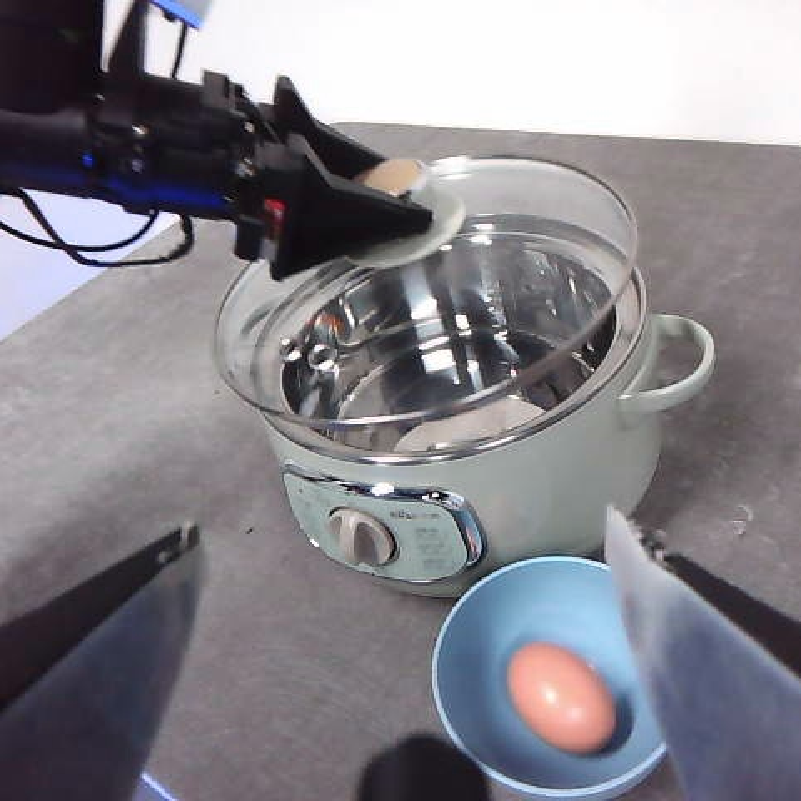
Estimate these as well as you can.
Does moving the egg seen at (559, 696) rightward, as the camera sees it, eat into the gap between it and the lid?

No.

If the lid should be pushed toward the egg seen at (559, 696), do the fingers go on its right or left side in the camera image?

Left.

Suppose someone insists the lid is not closer to the camera than the egg seen at (559, 696). Are they right or wrong?

Right.

